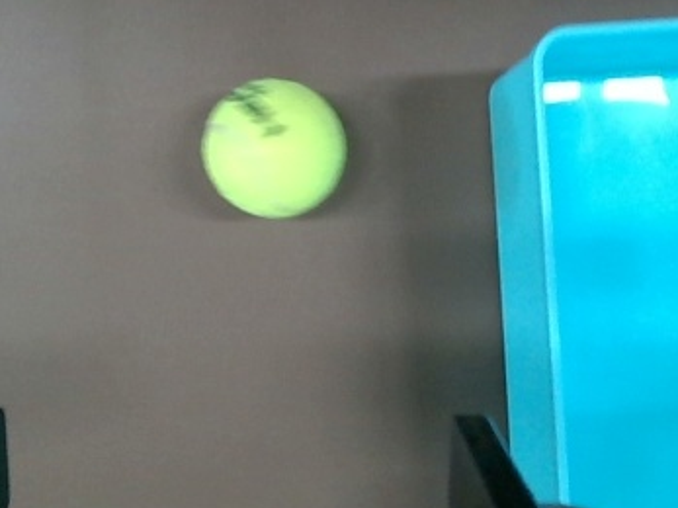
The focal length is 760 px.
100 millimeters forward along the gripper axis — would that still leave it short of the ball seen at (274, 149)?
yes

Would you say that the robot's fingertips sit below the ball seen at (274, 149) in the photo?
yes

